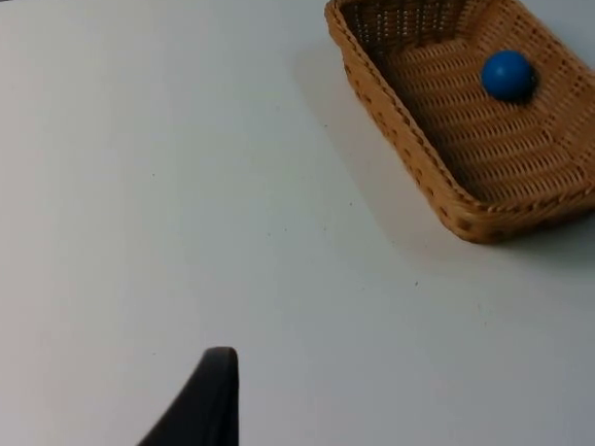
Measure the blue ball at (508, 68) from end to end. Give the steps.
True size ≈ 4.7 cm
Edge pixels: (508, 50), (508, 100)
Apparent size = 100 - 50 = 50 px
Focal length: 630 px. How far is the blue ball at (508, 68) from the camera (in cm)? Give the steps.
Distance from the camera = focal length · true size / apparent size = 630 · 4.7 / 50 = 59.2 cm
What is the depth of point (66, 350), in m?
0.428
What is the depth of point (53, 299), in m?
0.455
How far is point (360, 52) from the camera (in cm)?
57.4
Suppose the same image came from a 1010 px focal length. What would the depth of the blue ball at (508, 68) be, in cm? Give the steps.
Distance from the camera = focal length · true size / apparent size = 1010 · 4.7 / 50 = 94.9 cm
